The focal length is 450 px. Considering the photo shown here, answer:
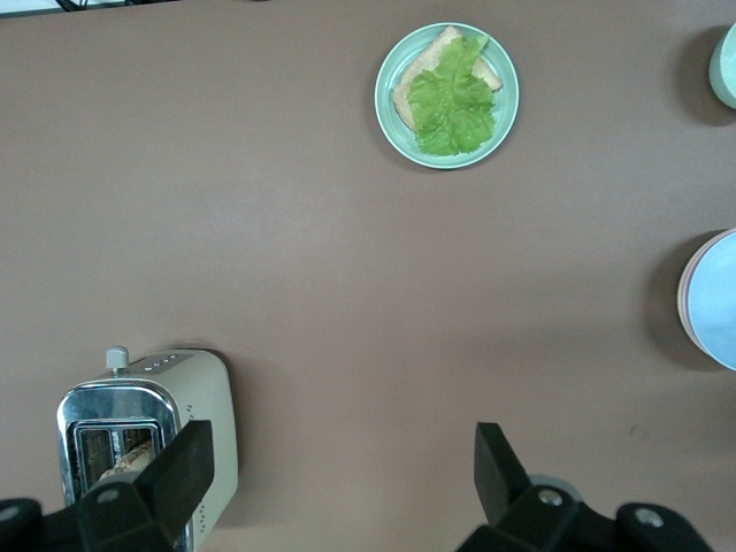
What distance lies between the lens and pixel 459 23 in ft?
2.055

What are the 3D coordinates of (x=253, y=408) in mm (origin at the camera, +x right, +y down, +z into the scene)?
(-183, 198, 689)

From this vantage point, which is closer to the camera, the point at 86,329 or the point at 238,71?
the point at 238,71

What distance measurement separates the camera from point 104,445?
549 mm

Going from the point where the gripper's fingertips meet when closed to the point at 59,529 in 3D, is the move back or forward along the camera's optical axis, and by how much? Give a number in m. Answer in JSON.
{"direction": "back", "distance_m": 0.063}

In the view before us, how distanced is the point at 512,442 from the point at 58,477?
0.727 metres

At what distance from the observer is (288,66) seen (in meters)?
0.644

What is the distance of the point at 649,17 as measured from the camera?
61.1 centimetres

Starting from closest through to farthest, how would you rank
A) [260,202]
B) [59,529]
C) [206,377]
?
1. [59,529]
2. [206,377]
3. [260,202]

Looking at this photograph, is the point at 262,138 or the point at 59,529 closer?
the point at 59,529

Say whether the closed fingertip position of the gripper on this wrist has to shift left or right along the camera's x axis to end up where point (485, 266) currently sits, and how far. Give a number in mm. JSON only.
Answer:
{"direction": "right", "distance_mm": 176}

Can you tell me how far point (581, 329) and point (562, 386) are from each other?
89 millimetres

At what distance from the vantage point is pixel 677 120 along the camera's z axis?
24.35 inches

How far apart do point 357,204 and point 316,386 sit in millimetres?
282

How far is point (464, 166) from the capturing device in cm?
64.1

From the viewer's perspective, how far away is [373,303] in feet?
2.174

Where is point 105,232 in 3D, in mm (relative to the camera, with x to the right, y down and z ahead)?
(-409, -74, 680)

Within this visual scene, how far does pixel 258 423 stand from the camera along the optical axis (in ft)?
2.266

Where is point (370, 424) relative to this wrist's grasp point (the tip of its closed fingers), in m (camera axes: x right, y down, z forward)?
(0.009, 0.157, 0.514)

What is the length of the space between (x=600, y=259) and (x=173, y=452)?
648mm

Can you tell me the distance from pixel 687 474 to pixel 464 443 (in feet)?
1.090

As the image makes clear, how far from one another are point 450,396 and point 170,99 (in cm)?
60.8

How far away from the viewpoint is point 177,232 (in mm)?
673

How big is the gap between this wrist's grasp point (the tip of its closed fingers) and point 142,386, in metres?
0.449

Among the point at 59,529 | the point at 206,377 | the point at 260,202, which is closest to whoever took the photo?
the point at 59,529

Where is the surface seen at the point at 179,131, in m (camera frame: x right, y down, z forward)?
(-0.286, -0.223, 0.661)

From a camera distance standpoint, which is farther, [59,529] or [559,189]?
[559,189]
